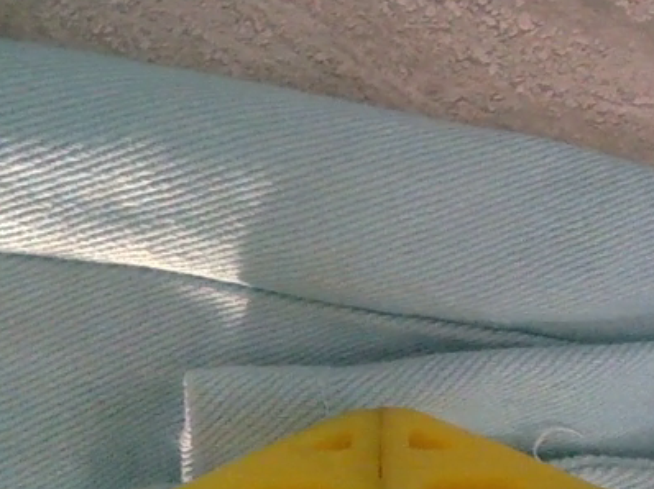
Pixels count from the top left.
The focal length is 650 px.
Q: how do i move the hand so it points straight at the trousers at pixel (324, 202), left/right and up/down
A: 0.8 cm left; 2.8 cm up
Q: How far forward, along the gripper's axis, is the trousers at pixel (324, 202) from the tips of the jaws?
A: 2.3 cm
